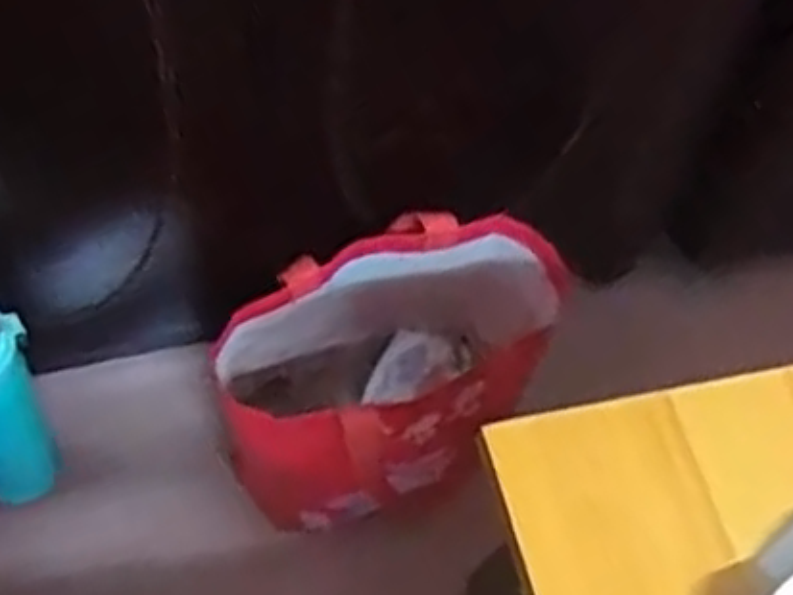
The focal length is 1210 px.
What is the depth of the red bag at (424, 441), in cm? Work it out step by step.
Endpoints: (221, 417), (571, 277)
Physical span ≈ 27.5 cm
Apparent span = √((571 - 221)² + (417 - 277)²) = 377 px
Distance from the camera = focal length · physical span / apparent span = 1210 · 27.5 / 377 = 88.3 cm
